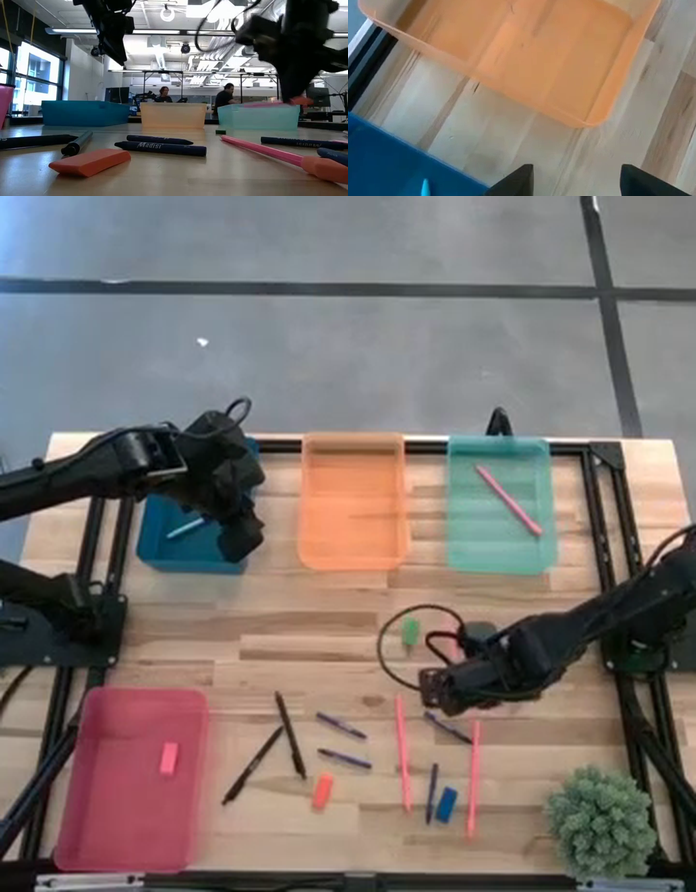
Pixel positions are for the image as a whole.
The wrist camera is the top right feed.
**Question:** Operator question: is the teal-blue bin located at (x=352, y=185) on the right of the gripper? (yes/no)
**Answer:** no

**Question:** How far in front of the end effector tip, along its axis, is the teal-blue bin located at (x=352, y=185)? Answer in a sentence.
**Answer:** Measured along the approach axis, the fingertips are short of the teal-blue bin located at (x=352, y=185) by 13.3 cm.

